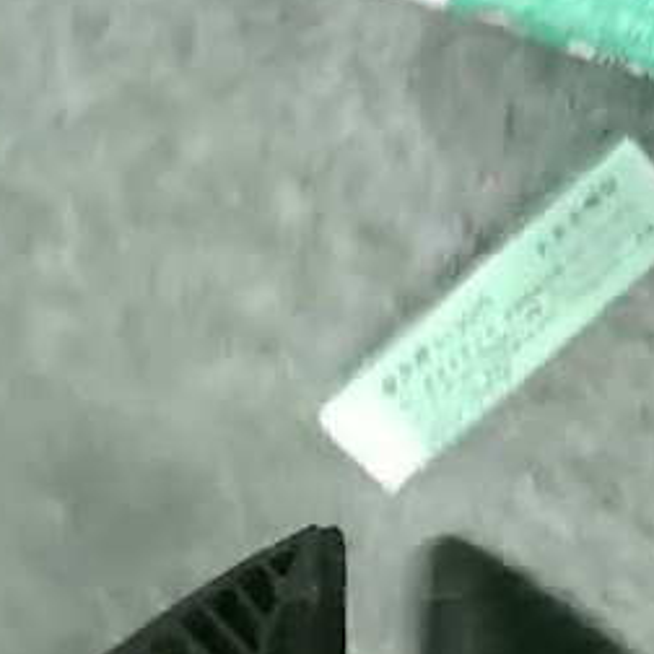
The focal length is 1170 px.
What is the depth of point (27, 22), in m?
0.177
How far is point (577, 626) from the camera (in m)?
0.116
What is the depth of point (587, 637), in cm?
11.4
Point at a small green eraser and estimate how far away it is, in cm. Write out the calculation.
Pixel: (507, 317)
Opposite edges: (468, 273), (547, 363)
Apparent span = sqrt((547 - 468)**2 + (363 - 273)**2) = 120 px
Physical span ~ 1.7 cm
Distance from the camera = focal length * physical span / apparent span = 1170 * 1.7 / 120 = 16.6 cm
